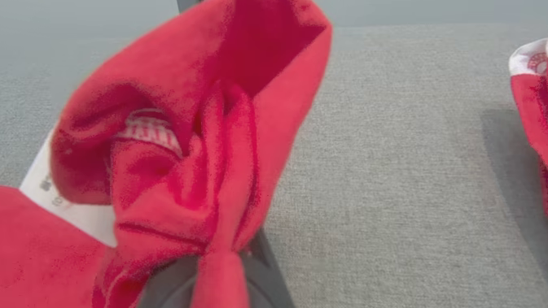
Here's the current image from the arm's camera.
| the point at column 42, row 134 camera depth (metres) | 0.255 |
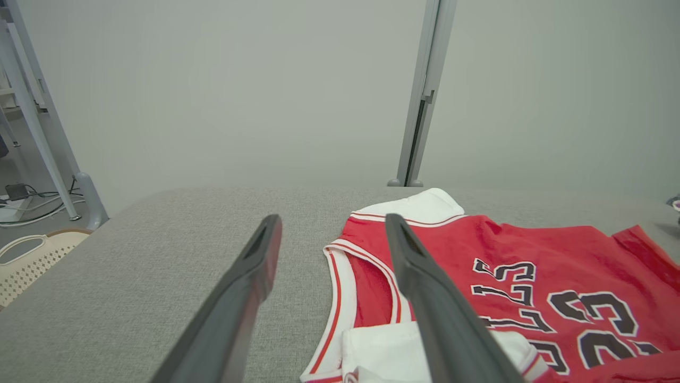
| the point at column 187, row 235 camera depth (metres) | 0.326 |
